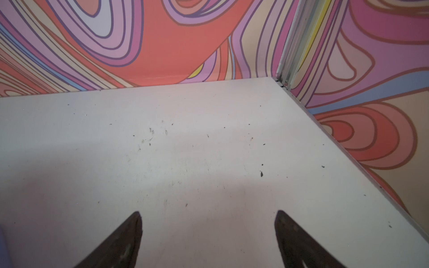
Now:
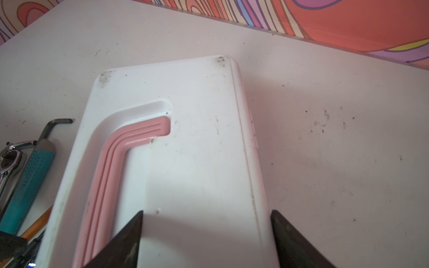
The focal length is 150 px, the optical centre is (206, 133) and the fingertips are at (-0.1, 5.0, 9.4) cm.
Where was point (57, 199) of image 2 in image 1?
out of view
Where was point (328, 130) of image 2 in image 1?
[154, 141]
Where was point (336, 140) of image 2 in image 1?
[161, 146]
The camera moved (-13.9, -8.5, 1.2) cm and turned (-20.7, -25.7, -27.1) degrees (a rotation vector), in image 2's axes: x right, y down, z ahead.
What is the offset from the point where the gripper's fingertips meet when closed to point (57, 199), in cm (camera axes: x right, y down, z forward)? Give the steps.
Same point in image 1: out of view, so can't triangulate
Depth by eye ~ 10.1 cm
Right of the camera ~ -10.0 cm
Down from the camera ~ 4.2 cm
From the fingertips = (right, down, depth) - fingertips = (-10.0, 4.2, 10.1) - (-0.1, 5.0, 9.4) = (-9.9, -0.8, 0.7) cm
Between the fingers? no
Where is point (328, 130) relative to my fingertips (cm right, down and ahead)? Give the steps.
Same point in image 1: (154, 141)
Lens distortion: small
Corrected for the turn = (154, 141) rotated by (20.7, 25.7, 27.1) degrees = (236, 78)
Shift in x = 236 - 328 = -92 px
Pixels from centre = 236 - 206 = 30 px
Depth = (focal length * move right - pixels from centre * move ahead) / shift = (150 * (-13.9) - 30 * 1.2) / (-92) = (-2085 - 36) / (-92) = -2121 / (-92) = 23.1 cm
Right of the camera ~ 19.0 cm
Down from the camera ~ -0.5 cm
From the fingertips = (right, down, depth) - fingertips = (19.0, -0.5, 23.1) - (-0.1, 5.0, 9.4) = (19.1, -5.5, 13.7) cm
Between the fingers? no
